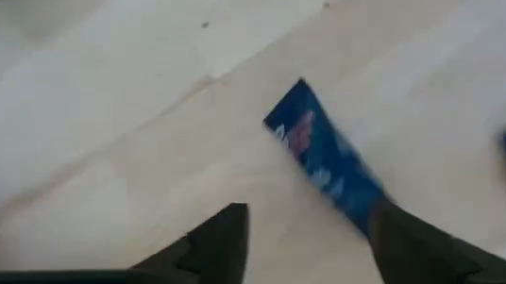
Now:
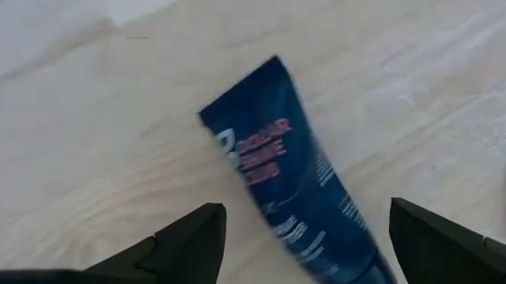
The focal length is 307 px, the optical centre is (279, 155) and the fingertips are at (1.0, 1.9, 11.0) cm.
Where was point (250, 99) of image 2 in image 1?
[291, 106]
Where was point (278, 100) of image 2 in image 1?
[306, 104]
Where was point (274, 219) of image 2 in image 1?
[311, 170]
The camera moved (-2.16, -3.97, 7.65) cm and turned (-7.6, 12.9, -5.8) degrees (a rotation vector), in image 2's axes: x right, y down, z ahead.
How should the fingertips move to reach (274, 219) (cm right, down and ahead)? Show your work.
Same point in image 1: (311, 170)
Lens distortion: small
Without the rotation = (311, 170) rotated by (7.6, -12.9, 5.8) degrees = (242, 129)
Shift in y = 129 - 219 = -90 px
Pixels from centre = 129 - 155 = -26 px
Depth = (focal length * move down - pixels from centre * move ahead) / shift = (307 * (-3.97) - (-26) * 7.65) / (-90) = (-1218.79 - (-198.9)) / (-90) = -1019.89 / (-90) = 11.3 cm
Right of the camera = (x - centre x) * depth / focal length = (274 - 279) * 11.3 / 307 = -0.2 cm
Down from the camera = (y - centre y) * depth / focal length = (219 - 155) * 11.3 / 307 = 2.4 cm
Offset = (right, down, depth) - fingertips = (-0.2, 2.4, 11.3) - (1.0, 1.9, 11.0) = (-1.2, 0.5, 0.3) cm
Between the fingers? yes
